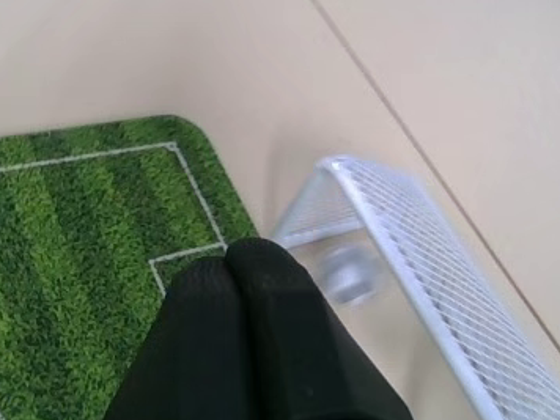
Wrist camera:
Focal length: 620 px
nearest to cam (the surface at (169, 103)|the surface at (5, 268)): surface at (5, 268)
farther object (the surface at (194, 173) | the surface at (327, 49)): surface at (327, 49)
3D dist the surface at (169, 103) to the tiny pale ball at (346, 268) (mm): 99
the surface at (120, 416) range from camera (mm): 62
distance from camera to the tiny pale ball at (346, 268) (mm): 244
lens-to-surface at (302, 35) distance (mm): 327
